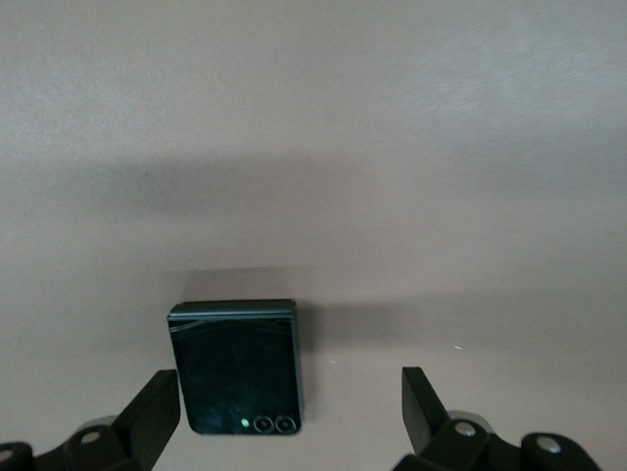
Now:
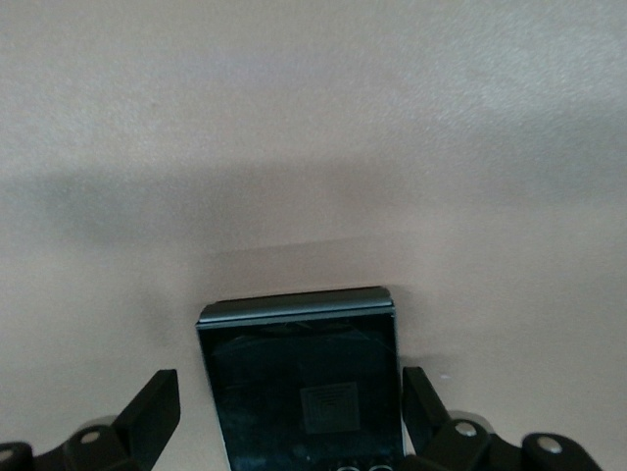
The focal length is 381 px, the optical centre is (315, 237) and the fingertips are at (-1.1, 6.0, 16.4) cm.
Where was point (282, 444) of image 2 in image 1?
[221, 399]
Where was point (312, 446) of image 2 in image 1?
[240, 402]
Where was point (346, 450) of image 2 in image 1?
[262, 406]
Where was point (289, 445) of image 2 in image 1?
[226, 400]
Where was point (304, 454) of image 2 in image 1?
[235, 407]
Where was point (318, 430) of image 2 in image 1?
[245, 391]
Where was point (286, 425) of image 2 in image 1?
[224, 386]
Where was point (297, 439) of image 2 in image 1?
[231, 396]
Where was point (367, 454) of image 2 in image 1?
[276, 409]
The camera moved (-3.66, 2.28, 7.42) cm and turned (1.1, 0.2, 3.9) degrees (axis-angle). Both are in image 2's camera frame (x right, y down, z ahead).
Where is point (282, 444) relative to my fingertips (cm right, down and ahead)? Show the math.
Same point in image 1: (221, 399)
Lens distortion: small
Without the rotation = (221, 399) rotated by (-1.1, -0.2, -3.9) degrees = (230, 414)
Shift in x = 230 - 282 = -52 px
Pixels from centre = 230 - 315 = -85 px
Depth = (focal length × move right - pixels from centre × move ahead) / shift = (381 × (-3.66) - (-85) × 7.42) / (-52) = (-1394.46 - (-630.7)) / (-52) = -763.76 / (-52) = 14.7 cm
Right of the camera ≈ -1.3 cm
Down from the camera ≈ 8.2 cm
Offset = (right, down, depth) - fingertips = (-1.3, 8.2, 14.7) - (-1.1, 6.0, 16.4) = (-0.2, 2.2, -1.7) cm
Between the fingers? no
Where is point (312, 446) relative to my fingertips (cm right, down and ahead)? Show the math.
Same point in image 1: (240, 402)
Lens distortion: small
Without the rotation = (240, 402) rotated by (-1.1, -0.2, -3.9) degrees = (250, 416)
Shift in x = 250 - 312 = -62 px
Pixels from centre = 250 - 315 = -65 px
Depth = (focal length × move right - pixels from centre × move ahead) / shift = (381 × (-3.66) - (-65) × 7.42) / (-62) = (-1394.46 - (-482.3)) / (-62) = -912.16 / (-62) = 14.7 cm
Right of the camera = (x - centre x) × depth / focal length = (312 - 315) × 14.7 / 381 = -0.1 cm
Down from the camera = (y - centre y) × depth / focal length = (446 - 237) × 14.7 / 381 = 8.1 cm
Offset = (right, down, depth) - fingertips = (-0.1, 8.1, 14.7) - (-1.1, 6.0, 16.4) = (1.0, 2.1, -1.7) cm
Between the fingers? no
